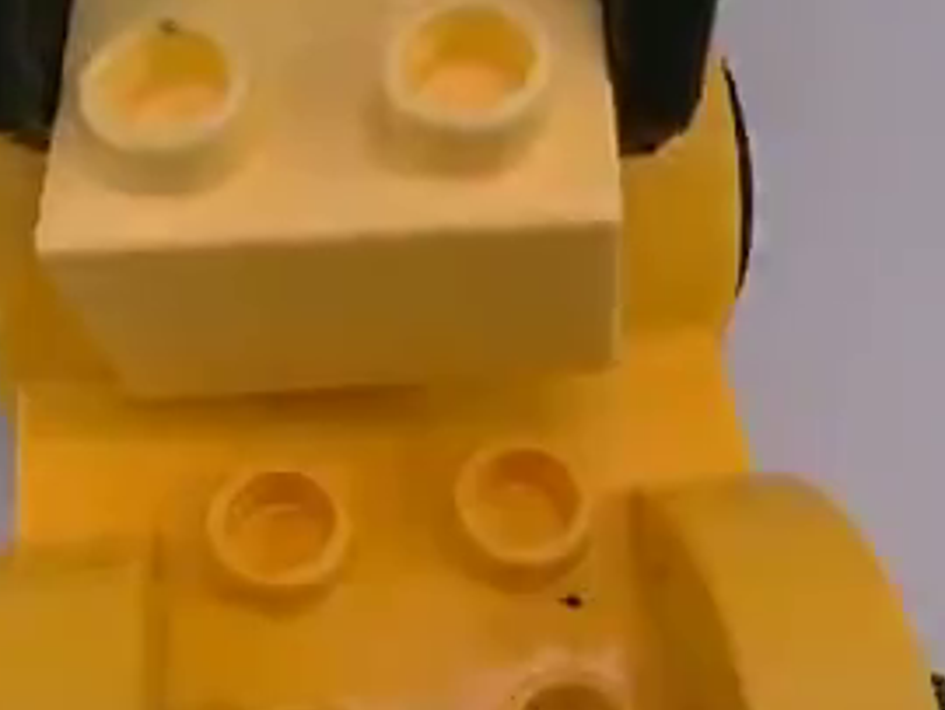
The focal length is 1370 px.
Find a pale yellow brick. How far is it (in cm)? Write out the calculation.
Location: (330, 197)
Opposite edges: (66, 102), (604, 69)
Size in the image = sqrt((604 - 66)^2 + (102 - 69)^2) = 539 px
True size ≈ 3.1 cm
Distance = focal length * true size / size in the image = 1370 * 3.1 / 539 = 7.9 cm
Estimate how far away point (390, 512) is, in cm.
8.8
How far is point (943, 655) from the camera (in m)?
0.112
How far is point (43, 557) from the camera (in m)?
0.080
